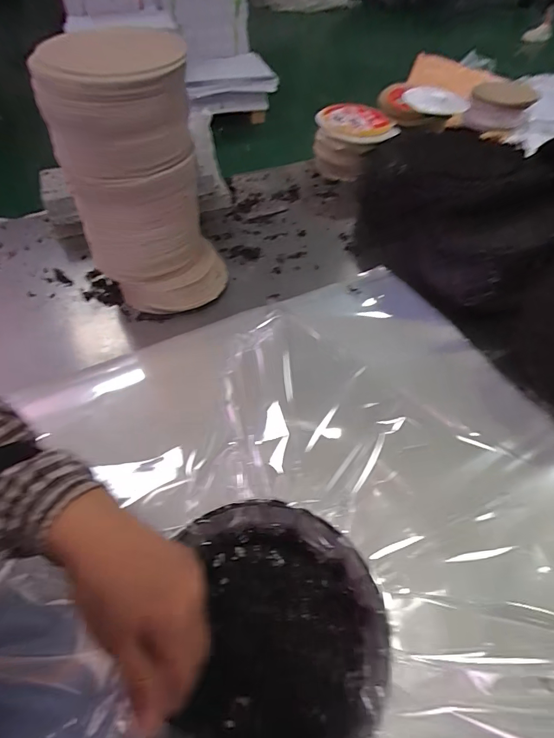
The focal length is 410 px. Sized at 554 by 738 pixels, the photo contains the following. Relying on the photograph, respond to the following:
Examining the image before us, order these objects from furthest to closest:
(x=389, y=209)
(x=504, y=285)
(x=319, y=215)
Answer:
(x=319, y=215), (x=389, y=209), (x=504, y=285)

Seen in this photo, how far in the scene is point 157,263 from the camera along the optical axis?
0.582m

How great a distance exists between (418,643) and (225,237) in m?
0.679

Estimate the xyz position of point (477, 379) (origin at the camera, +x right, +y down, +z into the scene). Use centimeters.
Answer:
(27.5, 1.4, 56.8)

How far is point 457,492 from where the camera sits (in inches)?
18.70

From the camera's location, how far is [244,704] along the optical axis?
330mm

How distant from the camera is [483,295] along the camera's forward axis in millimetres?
610

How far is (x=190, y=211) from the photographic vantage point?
567mm

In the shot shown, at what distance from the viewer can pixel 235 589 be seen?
0.385 metres

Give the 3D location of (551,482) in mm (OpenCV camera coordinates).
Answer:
(310, 128, 468)

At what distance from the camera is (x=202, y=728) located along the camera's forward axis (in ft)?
1.041

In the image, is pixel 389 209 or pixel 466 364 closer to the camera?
pixel 466 364

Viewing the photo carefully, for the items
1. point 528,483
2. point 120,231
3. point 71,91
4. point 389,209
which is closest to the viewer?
point 71,91

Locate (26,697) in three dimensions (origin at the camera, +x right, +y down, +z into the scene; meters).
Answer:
(-0.211, 0.277, 0.350)

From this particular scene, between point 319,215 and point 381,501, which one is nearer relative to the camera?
point 381,501

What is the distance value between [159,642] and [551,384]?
56.0 centimetres

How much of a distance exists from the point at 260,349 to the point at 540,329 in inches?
15.39

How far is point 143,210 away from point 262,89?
211.3 cm

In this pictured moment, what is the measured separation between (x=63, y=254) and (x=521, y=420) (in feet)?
2.509

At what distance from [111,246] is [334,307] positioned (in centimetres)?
33.4

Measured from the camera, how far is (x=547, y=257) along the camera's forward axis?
1.816 ft

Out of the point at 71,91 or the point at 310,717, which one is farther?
the point at 71,91

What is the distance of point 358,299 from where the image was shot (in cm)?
66.3
